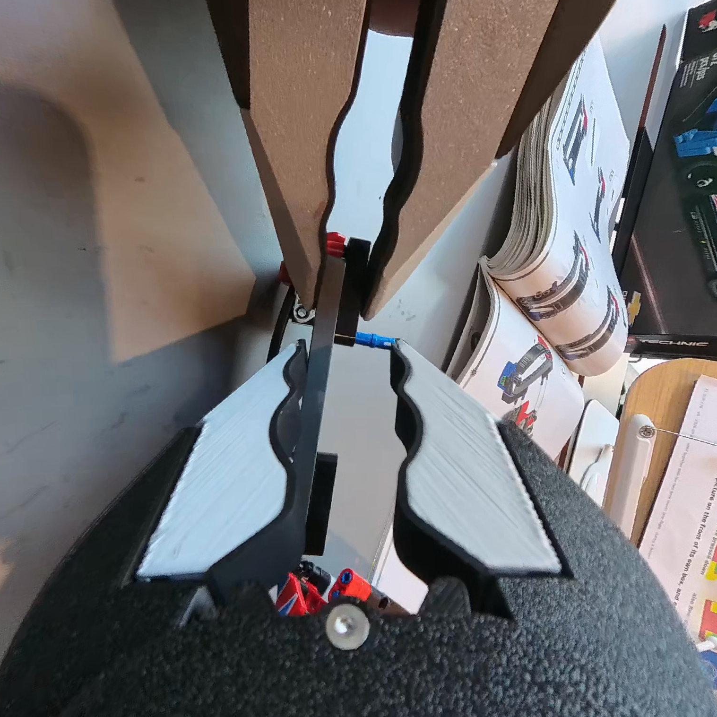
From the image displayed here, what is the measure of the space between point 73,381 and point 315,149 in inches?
4.19

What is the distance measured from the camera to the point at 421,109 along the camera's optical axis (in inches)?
3.90

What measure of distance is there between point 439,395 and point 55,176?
0.438 ft

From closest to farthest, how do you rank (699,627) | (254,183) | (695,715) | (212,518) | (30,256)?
(695,715) → (212,518) → (30,256) → (254,183) → (699,627)

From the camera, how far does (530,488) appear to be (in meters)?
0.077

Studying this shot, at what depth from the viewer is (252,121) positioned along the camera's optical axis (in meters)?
0.097

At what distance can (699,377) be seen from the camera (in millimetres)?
362

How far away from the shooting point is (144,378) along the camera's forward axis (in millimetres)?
139

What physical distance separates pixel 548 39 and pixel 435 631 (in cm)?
12.2

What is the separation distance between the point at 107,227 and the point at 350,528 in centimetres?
18.5

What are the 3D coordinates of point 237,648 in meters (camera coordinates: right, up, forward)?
(-0.016, -0.038, 0.046)

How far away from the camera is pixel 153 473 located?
77 millimetres

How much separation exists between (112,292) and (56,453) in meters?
0.057

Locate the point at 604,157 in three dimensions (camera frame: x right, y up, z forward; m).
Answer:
(0.241, 0.196, 0.396)

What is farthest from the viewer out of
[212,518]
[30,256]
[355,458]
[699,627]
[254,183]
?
[699,627]

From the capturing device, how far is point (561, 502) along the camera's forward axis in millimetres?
74

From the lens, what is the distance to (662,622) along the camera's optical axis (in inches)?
2.15

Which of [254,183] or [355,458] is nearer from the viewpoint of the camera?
[254,183]

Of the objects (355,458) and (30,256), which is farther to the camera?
(355,458)

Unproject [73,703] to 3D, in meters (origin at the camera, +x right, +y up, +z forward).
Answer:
(-0.033, -0.040, 0.041)

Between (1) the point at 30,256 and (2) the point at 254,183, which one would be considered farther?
(2) the point at 254,183

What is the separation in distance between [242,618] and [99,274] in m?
0.122

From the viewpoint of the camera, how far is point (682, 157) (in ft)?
1.609
